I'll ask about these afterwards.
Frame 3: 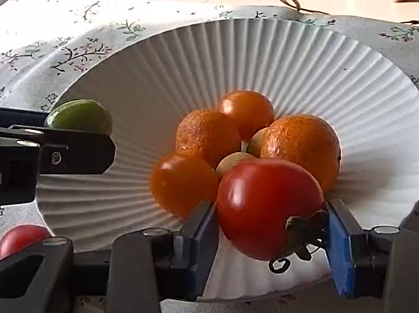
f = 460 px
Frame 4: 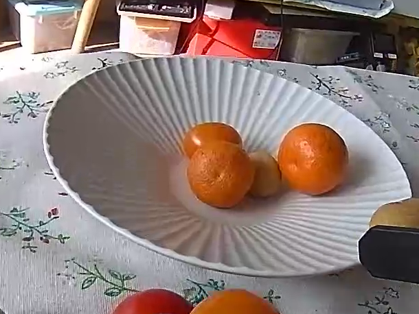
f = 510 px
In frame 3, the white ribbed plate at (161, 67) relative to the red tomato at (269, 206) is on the left.
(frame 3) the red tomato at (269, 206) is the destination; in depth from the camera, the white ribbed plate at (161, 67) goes closer
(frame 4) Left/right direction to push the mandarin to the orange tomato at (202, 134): left.
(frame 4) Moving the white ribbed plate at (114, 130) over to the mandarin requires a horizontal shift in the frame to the right.
